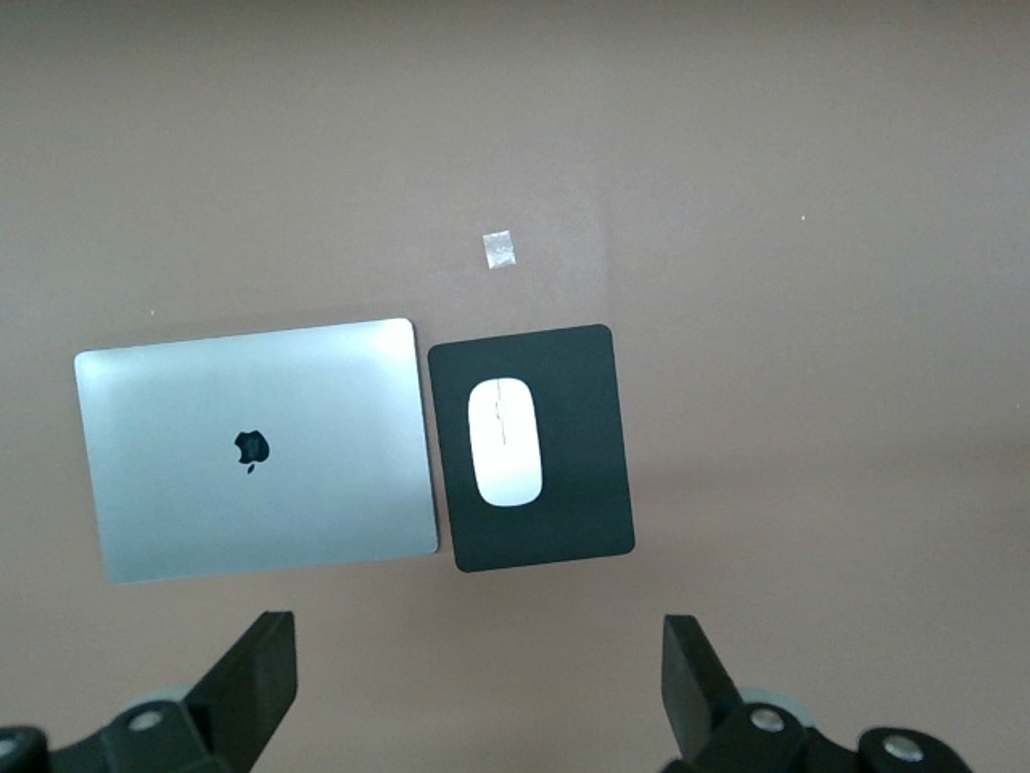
<question>Which is safer from a crop that removes the bottom part of the photo, the small white scrap at column 499, row 245 or the mouse at column 502, row 414?</question>
<answer>The small white scrap</answer>
<question>To shift the view from the silver laptop at column 255, row 451 toward the mouse at column 502, row 414, should the camera pan left or right?</question>
<answer>Right</answer>
<question>Would the claim that the mouse at column 502, row 414 is larger than the silver laptop at column 255, row 451 be incorrect for the real objects?</question>
<answer>Yes</answer>
<question>Between the silver laptop at column 255, row 451 and the mouse at column 502, row 414, which would min() with key set to pixel x return, the silver laptop at column 255, row 451 or the mouse at column 502, row 414?</question>
<answer>The silver laptop</answer>
<question>If you need the shorter item, which of the silver laptop at column 255, row 451 or the mouse at column 502, row 414 should you not choose?</question>
<answer>The silver laptop</answer>
<question>If you swept your eyes down from the top edge of the picture, which of the small white scrap at column 499, row 245 or the silver laptop at column 255, row 451 would you come to first?</question>
<answer>The small white scrap</answer>
